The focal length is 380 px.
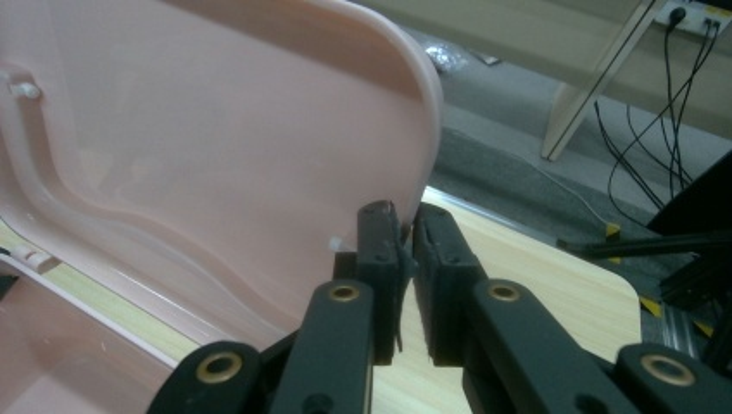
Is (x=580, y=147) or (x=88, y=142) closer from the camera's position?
(x=88, y=142)

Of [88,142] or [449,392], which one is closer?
[88,142]

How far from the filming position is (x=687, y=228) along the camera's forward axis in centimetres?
103.7

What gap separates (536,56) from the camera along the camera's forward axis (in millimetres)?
1231

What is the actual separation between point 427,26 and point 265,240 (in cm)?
139.1

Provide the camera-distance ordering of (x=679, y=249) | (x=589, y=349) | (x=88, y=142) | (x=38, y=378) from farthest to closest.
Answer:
(x=679, y=249), (x=589, y=349), (x=38, y=378), (x=88, y=142)

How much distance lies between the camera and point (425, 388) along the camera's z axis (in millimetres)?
304

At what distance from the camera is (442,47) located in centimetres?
185.1

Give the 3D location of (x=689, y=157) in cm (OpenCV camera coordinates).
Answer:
(124.4, -19.4, 142.2)

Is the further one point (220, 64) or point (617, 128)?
point (617, 128)

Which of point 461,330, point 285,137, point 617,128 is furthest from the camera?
point 617,128

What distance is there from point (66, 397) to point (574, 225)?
1354 millimetres

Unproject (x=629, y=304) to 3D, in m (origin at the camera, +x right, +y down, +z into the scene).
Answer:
(0.270, 0.098, 0.380)

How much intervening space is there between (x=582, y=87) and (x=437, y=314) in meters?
1.404

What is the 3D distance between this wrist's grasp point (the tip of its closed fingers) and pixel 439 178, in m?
1.251

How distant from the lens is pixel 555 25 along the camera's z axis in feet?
3.739

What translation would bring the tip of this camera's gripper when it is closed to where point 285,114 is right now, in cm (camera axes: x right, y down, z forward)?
(-4.1, -4.6, 3.9)

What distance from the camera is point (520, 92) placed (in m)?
1.742

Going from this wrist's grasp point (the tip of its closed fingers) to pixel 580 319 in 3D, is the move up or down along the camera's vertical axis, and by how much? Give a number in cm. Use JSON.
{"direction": "down", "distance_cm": 10.0}

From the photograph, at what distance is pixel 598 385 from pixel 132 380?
318 mm

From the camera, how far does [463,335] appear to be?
76mm

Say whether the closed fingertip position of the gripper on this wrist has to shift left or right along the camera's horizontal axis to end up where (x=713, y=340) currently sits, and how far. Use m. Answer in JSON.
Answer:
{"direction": "right", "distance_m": 0.824}

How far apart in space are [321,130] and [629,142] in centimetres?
169.0

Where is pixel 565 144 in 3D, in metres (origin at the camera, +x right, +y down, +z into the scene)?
(0.754, -0.242, 1.401)

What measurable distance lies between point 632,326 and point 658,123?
1.514 meters

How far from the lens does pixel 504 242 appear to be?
414 mm

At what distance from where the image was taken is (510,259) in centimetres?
39.9
